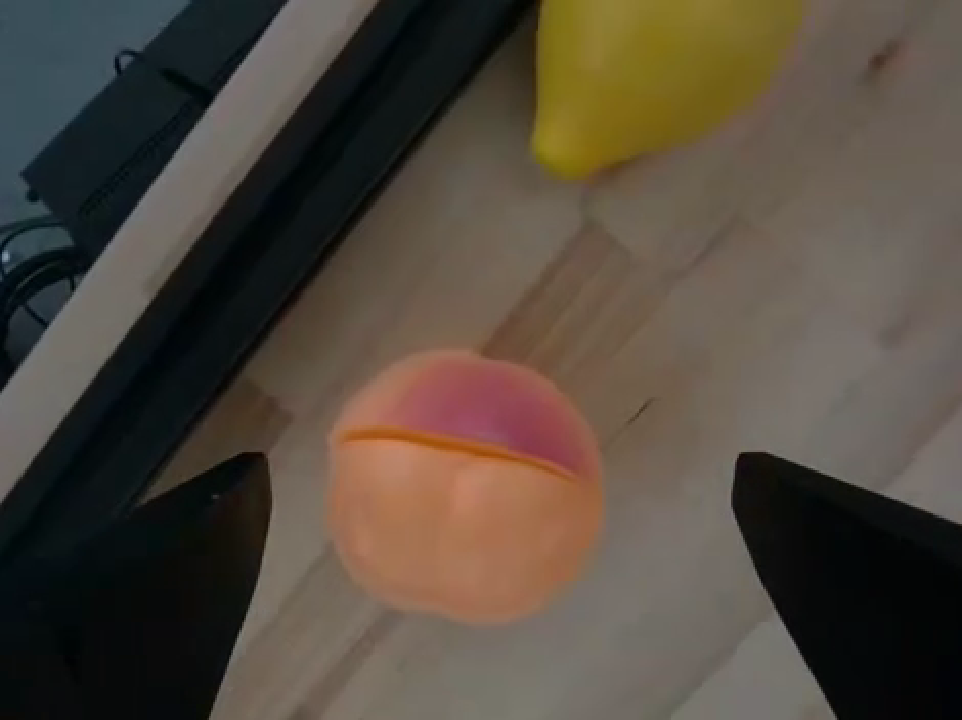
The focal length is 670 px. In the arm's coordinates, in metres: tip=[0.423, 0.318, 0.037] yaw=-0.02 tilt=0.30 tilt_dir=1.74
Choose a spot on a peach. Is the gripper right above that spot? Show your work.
Peach: pixel (463, 481)
Spot straight below the gripper: (507, 490)
Error right in the image ≈ -0.008 m
Error up in the image ≈ 0.002 m
Image right, in the arm's axes = (cos(yaw), sin(yaw)) = (cos(-0.02), sin(-0.02)) = (1.000, -0.020)
Image up, in the arm's axes = (-sin(yaw), cos(yaw)) = (0.020, 1.000)
Move = error right * image right + error up * image up = -0.008 * (1.000, -0.020) + 0.002 * (0.020, 1.000) = (-0.008, 0.002) m
New position = tip + move = (0.423, 0.318) + (-0.008, 0.002) = (0.415, 0.320) m
Length of the move = sqrt((-0.008)^2 + 0.002^2) = 0.008 m
Lined up (within 0.02 m)? 0.008 < 0.02, so yes
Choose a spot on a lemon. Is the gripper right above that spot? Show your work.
Lemon: pixel (658, 72)
Spot straight below the gripper: (507, 490)
Error right in the image ≈ 0.026 m
Error up in the image ≈ 0.071 m
Image right, in the arm's axes = (cos(yaw), sin(yaw)) = (cos(-0.02), sin(-0.02)) = (1.000, -0.020)
Image up, in the arm's axes = (-sin(yaw), cos(yaw)) = (0.020, 1.000)
Move = error right * image right + error up * image up = 0.026 * (1.000, -0.020) + 0.071 * (0.020, 1.000) = (0.027, 0.070) m
New position = tip + move = (0.423, 0.318) + (0.027, 0.070) = (0.450, 0.388) m
Length of the move = sqrt(0.027^2 + 0.070^2) = 0.075 m
Lined up (within 0.02 m)? 0.075 >= 0.02, so no
